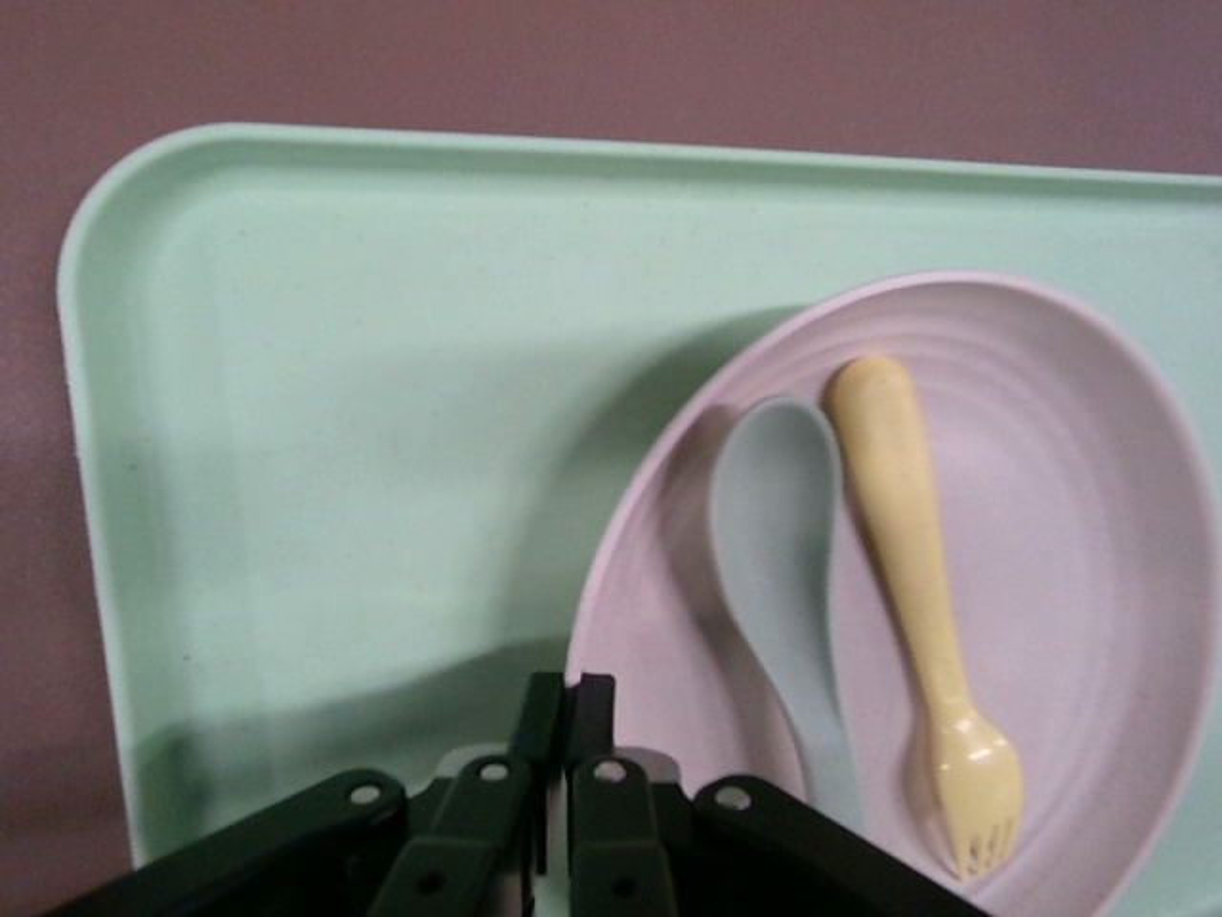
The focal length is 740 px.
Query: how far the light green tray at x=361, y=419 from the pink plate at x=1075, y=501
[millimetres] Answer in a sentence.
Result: I get 196 millimeters.
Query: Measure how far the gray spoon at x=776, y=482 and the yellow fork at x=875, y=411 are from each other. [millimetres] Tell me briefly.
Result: Looks like 32 millimeters.
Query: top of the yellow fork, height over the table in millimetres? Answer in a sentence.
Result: Its top is 22 millimeters up.
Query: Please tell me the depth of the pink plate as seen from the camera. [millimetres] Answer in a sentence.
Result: It's roughly 212 millimeters from the lens.
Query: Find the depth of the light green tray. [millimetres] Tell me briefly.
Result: Roughly 160 millimeters from the viewpoint.
